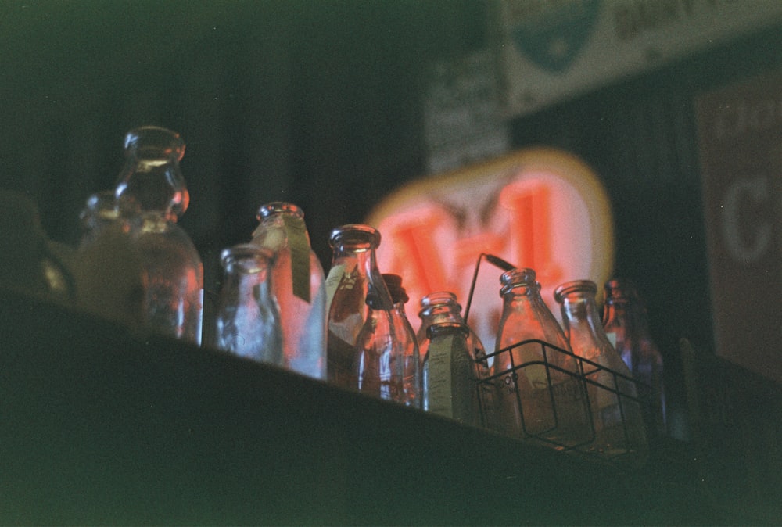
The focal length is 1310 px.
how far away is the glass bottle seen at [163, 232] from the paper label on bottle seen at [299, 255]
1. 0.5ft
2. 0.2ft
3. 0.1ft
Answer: 1
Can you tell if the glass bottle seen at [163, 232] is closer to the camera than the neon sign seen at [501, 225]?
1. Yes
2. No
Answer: 1
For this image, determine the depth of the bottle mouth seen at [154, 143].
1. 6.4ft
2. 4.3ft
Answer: 2
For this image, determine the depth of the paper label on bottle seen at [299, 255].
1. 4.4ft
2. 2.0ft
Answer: 1
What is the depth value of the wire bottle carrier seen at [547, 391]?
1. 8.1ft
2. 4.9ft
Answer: 2
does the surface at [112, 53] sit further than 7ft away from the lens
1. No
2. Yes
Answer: 2
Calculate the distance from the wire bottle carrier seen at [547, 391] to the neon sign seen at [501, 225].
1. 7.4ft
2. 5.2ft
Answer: 2
